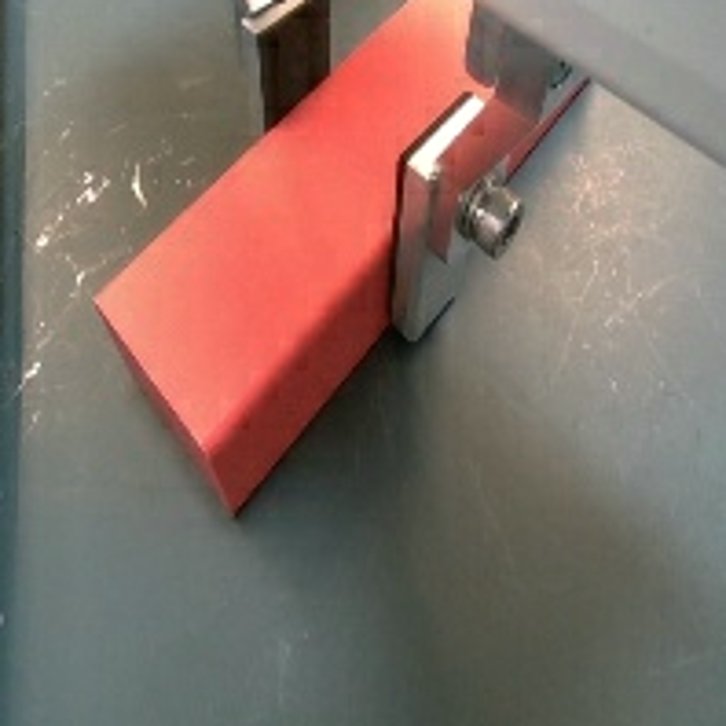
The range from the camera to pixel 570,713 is 10.8 cm.
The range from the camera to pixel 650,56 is 6.3 cm.
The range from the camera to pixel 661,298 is 14.5 cm.
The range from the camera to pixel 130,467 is 12.9 cm.
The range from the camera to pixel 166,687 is 11.1 cm.
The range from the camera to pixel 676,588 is 11.7 cm.
